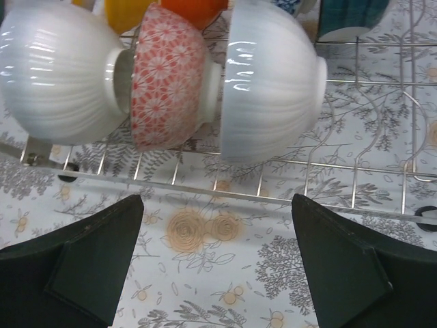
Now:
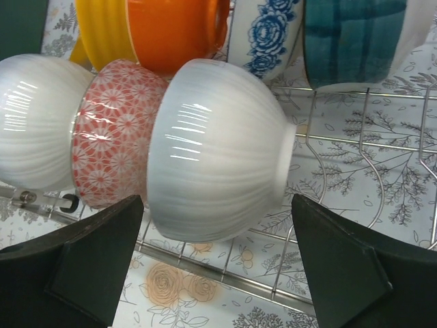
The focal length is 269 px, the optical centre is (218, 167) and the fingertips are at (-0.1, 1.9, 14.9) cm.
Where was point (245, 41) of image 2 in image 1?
out of view
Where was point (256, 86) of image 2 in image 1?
[297, 25]
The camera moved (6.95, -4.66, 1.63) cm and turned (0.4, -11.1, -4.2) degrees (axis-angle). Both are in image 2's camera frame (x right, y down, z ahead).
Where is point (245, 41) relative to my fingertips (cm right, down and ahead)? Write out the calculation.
Match in image 1: out of view, so can't triangulate
Estimated depth ≈ 16.9 cm
Right of the camera = (x - centre x) × depth / focal length = (245 - 218) × 16.9 / 269 = 1.7 cm
Down from the camera = (y - centre y) × depth / focal length = (41 - 167) × 16.9 / 269 = -7.9 cm
Offset = (right, down, depth) - fingertips = (1.7, -7.9, 16.9) - (-0.1, 1.9, 14.9) = (1.8, -9.8, 2.0) cm
Between the fingers? no
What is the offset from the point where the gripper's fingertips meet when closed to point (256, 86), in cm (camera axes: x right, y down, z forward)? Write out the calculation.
Match in image 1: (297, 25)
Lens distortion: small
Corrected for the turn = (297, 25) rotated by (-0.4, 11.1, 4.2) degrees = (369, 24)
Shift in x = 369 - 256 = 113 px
Pixels from centre = 369 - 218 = 151 px
Depth = (focal length × move right - pixels from centre × move ahead) / shift = (269 × 6.95 - 151 × 1.63) / 113 = (1869.55 - 246.13) / 113 = 1623.42 / 113 = 14.4 cm
Right of the camera = (x - centre x) × depth / focal length = (256 - 218) × 14.4 / 269 = 2.0 cm
Down from the camera = (y - centre y) × depth / focal length = (86 - 167) × 14.4 / 269 = -4.3 cm
Offset = (right, down, depth) - fingertips = (2.0, -4.3, 14.4) - (-0.1, 1.9, 14.9) = (2.1, -6.2, -0.5) cm
Between the fingers? no
